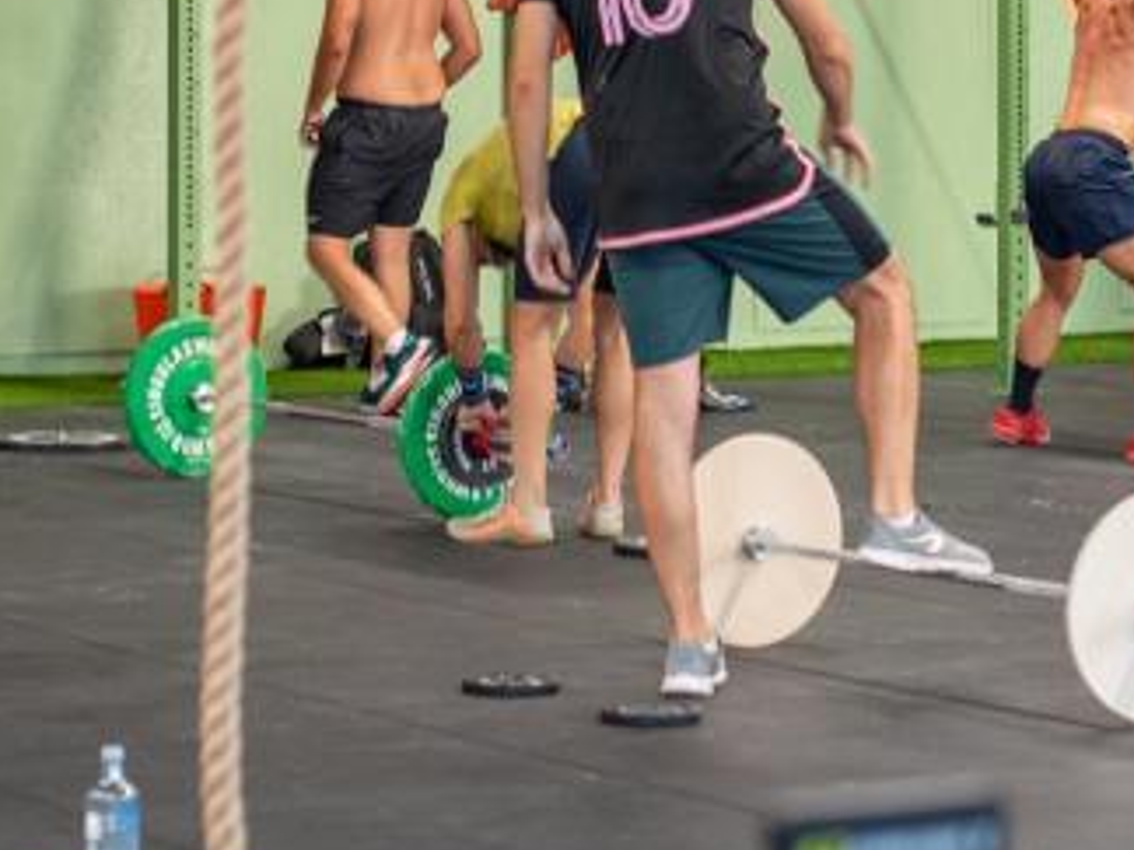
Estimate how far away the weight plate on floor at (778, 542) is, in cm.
578.5
